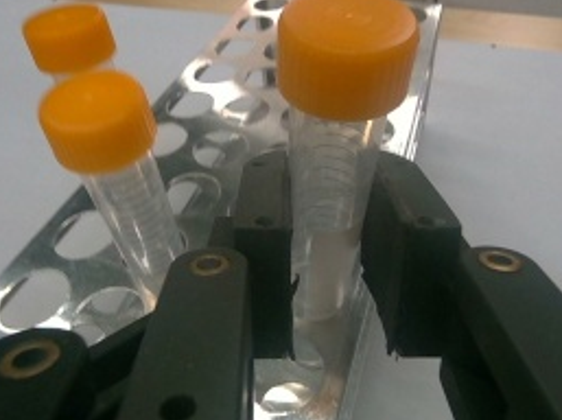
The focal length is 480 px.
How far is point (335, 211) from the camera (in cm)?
8.1
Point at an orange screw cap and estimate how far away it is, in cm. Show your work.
Pixel: (66, 31)
Endpoints: (31, 51), (108, 25)
Apparent size = sqrt((108 - 31)^2 + (51 - 25)^2) = 81 px
True size: about 2.0 cm
Depth = focal length * true size / apparent size = 480 * 2.0 / 81 = 11.9 cm
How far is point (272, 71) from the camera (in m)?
0.202
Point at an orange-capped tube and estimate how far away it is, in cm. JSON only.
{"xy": [346, 27], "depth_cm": 6.0}
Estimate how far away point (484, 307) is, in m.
0.064
